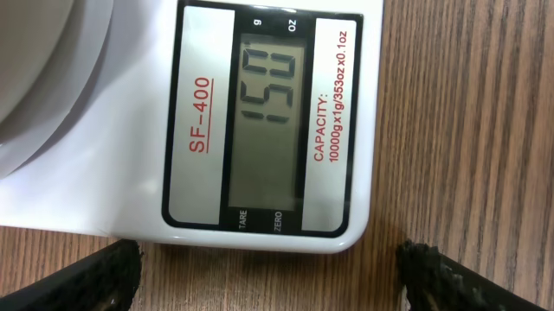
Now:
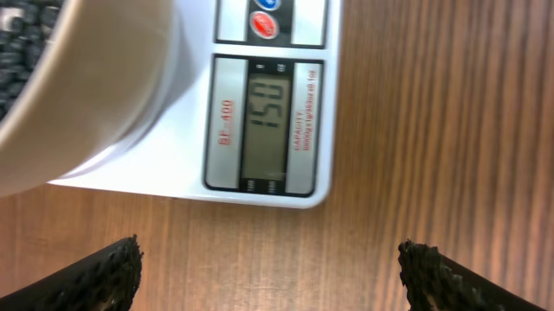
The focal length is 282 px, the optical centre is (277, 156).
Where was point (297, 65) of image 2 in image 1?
[319, 22]
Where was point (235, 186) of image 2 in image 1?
[217, 220]
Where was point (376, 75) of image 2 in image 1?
[432, 45]
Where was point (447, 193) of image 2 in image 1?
[538, 223]
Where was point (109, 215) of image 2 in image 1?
[20, 258]
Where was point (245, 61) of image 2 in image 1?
[232, 13]
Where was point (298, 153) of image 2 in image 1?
[320, 166]
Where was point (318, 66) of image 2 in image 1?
[354, 24]
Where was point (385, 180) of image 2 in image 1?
[445, 204]
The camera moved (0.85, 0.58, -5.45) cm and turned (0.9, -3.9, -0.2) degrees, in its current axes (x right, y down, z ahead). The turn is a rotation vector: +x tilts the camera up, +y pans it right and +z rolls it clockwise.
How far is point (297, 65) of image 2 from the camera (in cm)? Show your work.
Match in image 1: (319, 22)
Lens distortion: small
Without the rotation = (319, 22) rotated by (-0.9, 3.9, 0.2) degrees = (339, 26)
Shift in x = 339 - 297 = 42 px
Pixels from centre = 339 - 277 = 62 px
Depth = (focal length * move right - pixels from centre * move ahead) / shift = (282 * 0.85 - 62 * (-5.45)) / 42 = (239.7 - (-337.9)) / 42 = 577.6 / 42 = 13.8 cm
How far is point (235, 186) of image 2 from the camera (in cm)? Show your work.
Match in image 1: (217, 220)
Lens distortion: small
Without the rotation = (217, 220) rotated by (-0.9, 3.9, 0.2) degrees = (236, 224)
Shift in y = 224 - 186 = 38 px
Pixels from centre = 224 - 156 = 68 px
Depth = (focal length * move down - pixels from centre * move ahead) / shift = (282 * 0.58 - 68 * (-5.45)) / 38 = (163.56 - (-370.6)) / 38 = 534.16 / 38 = 14.1 cm
